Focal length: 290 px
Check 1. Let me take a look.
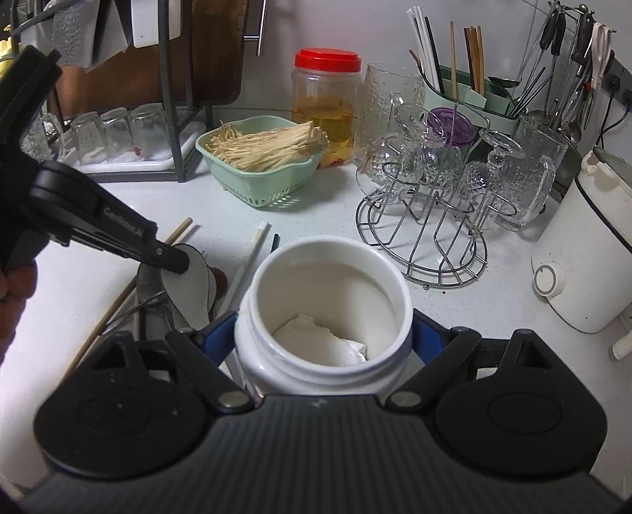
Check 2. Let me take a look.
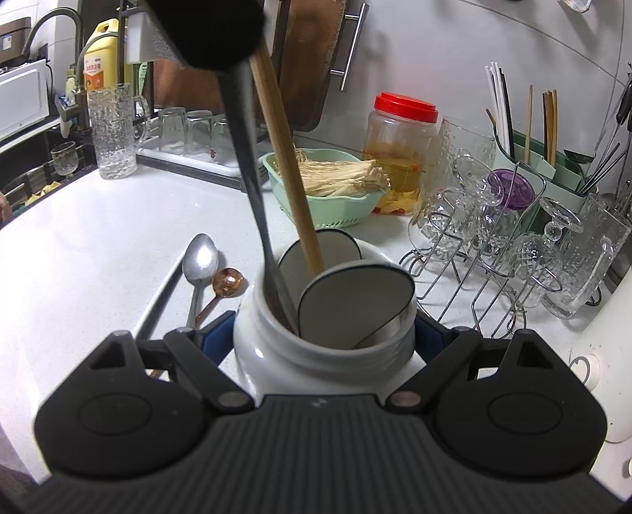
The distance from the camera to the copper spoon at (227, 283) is 10.1 inches.
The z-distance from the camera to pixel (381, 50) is 15.2 inches.
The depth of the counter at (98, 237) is 11.3 inches.
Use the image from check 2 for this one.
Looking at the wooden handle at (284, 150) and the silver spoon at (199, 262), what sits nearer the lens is the wooden handle.
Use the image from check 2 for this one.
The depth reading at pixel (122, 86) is 13.3 inches.
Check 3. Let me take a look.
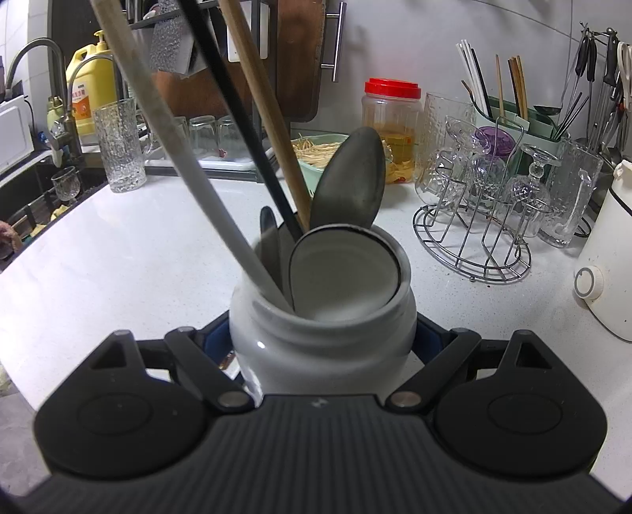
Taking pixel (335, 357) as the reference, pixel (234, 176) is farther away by 14.8 inches.
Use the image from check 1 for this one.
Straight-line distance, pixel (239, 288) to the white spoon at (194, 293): 1.9 inches.
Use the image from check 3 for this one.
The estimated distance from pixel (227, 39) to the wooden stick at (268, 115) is 14.3 inches.
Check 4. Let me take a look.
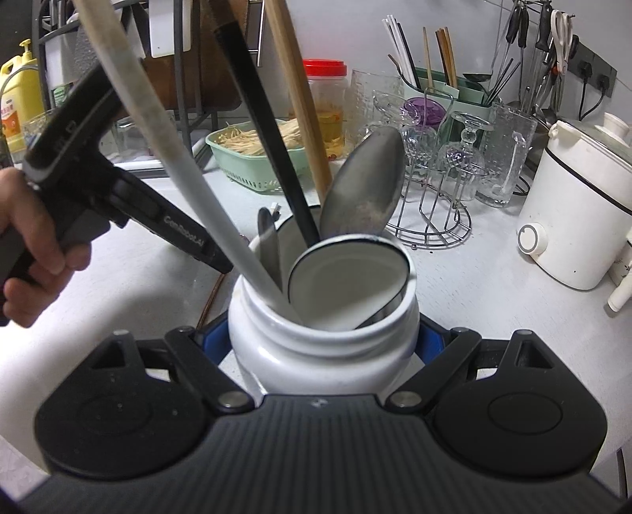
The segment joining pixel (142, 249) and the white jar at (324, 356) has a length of 11.3 inches.
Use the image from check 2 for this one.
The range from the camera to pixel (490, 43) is 12.3 inches.
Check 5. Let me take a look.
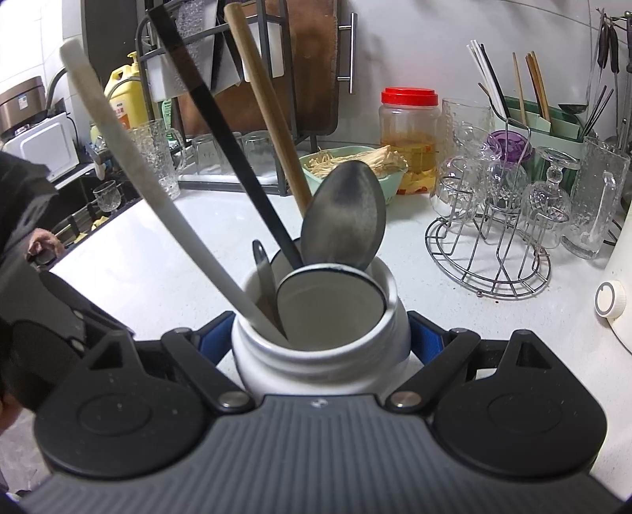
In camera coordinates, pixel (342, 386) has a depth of 3.7 inches.
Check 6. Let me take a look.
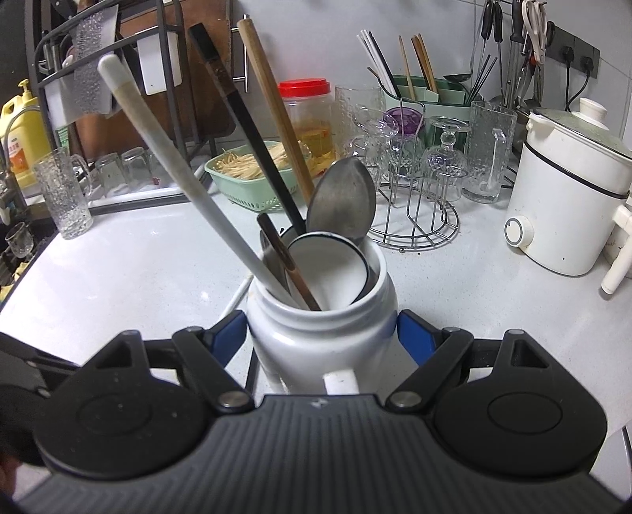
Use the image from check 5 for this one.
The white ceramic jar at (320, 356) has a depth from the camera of 3.4 inches.
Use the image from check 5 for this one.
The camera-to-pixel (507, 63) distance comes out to 13.8 inches.
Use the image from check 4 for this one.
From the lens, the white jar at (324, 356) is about 3.3 inches away.
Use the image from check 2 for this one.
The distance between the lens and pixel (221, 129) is 16.7 inches.
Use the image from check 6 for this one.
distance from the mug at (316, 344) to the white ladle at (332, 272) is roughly 1.1 inches
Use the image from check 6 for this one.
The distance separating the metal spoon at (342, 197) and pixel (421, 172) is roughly 12.6 inches.
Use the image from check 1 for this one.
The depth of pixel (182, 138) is 16.7 inches.
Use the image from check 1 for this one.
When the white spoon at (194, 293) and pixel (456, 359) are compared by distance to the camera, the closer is pixel (456, 359).
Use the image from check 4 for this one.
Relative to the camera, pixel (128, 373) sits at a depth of 2.2 inches.
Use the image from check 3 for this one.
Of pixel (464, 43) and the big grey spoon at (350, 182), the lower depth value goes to the big grey spoon at (350, 182).
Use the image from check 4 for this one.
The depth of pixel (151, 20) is 10.4 inches.
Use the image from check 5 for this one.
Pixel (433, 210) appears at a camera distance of 16.3 inches.
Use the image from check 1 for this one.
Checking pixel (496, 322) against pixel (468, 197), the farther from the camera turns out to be pixel (468, 197).
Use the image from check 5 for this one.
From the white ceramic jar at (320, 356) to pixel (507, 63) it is 21.1 inches.
